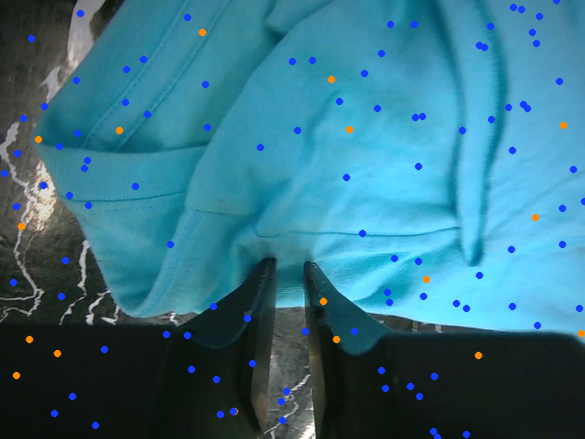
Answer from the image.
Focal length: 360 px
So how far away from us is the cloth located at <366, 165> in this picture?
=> 0.133m
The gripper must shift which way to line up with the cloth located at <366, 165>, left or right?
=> Right
